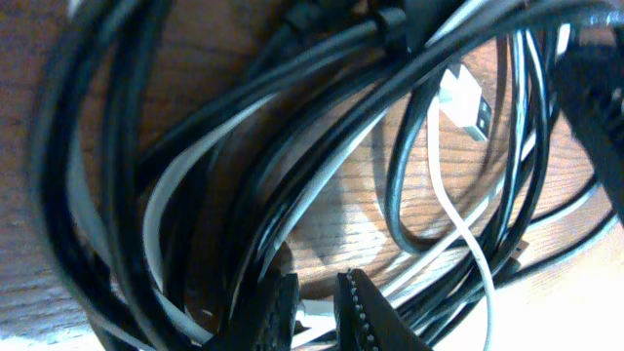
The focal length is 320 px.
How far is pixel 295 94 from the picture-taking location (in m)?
0.078

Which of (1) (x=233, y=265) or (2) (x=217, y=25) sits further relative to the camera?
(1) (x=233, y=265)

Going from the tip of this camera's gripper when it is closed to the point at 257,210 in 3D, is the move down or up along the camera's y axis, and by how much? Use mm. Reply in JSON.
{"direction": "up", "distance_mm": 24}

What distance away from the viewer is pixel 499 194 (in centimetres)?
15.2

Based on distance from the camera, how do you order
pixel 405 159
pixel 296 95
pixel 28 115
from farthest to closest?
pixel 405 159 > pixel 296 95 > pixel 28 115

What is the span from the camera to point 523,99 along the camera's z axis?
0.125m

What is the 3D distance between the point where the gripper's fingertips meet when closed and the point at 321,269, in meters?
0.014

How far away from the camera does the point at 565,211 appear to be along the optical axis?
0.674 feet

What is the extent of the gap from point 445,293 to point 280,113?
11.9 centimetres

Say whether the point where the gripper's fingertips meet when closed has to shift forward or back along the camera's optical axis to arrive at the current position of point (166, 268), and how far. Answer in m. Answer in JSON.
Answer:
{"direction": "back", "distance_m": 0.019}

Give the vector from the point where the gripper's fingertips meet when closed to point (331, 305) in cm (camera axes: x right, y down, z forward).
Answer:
(0.7, 1.3, 1.9)

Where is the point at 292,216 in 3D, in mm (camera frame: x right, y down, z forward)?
(-6, 12, 89)

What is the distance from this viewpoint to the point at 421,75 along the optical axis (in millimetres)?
88

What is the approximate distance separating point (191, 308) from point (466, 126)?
0.111 meters

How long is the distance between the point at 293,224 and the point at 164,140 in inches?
1.67

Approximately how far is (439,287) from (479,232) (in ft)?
0.115

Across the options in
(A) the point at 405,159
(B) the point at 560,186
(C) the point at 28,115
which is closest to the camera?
(C) the point at 28,115

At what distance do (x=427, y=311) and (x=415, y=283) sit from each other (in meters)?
0.015

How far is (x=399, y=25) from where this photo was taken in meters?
0.075

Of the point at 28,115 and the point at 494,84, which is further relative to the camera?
the point at 494,84

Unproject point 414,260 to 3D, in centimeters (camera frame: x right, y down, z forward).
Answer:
(4.3, 3.7, 13.6)

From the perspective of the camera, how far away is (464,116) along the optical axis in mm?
115

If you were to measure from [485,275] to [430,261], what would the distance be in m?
0.033

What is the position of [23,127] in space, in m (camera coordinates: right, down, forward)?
(-0.048, -0.008, 0.052)

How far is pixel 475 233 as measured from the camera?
0.154 metres

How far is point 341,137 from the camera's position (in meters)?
0.086

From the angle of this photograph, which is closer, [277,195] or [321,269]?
[277,195]
